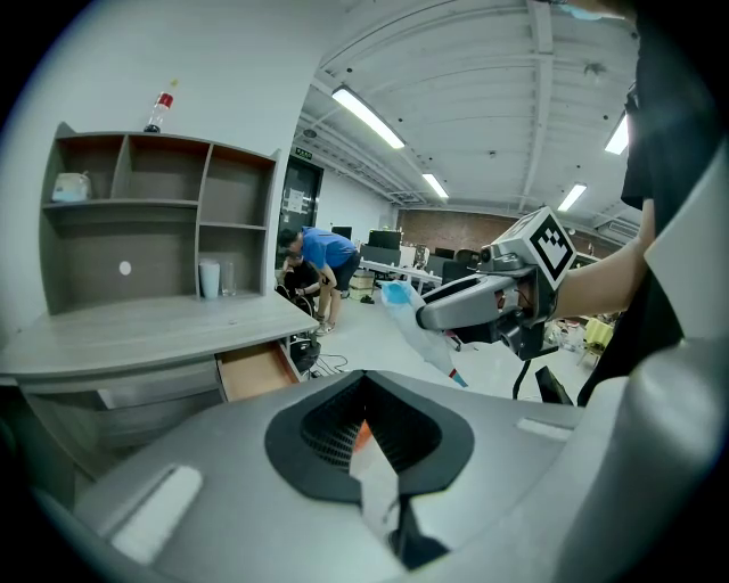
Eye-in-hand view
Prompt: Taking depth into account, what's the distance between the spot at pixel (314, 352) and the spot at pixel (459, 325), in feet? Digits only.
Response: 3

Prompt: Estimate the camera's range to the spot at pixel (316, 223). Measure in feet. Digits only.
Response: 12

Prompt: The spot at pixel (379, 327) vs the spot at pixel (314, 352): is the first one farther from the camera?
Response: Yes

Prompt: Which one is deeper in the image, the spot at pixel (371, 231) or the spot at pixel (459, 325)?
Response: spot at pixel (371, 231)

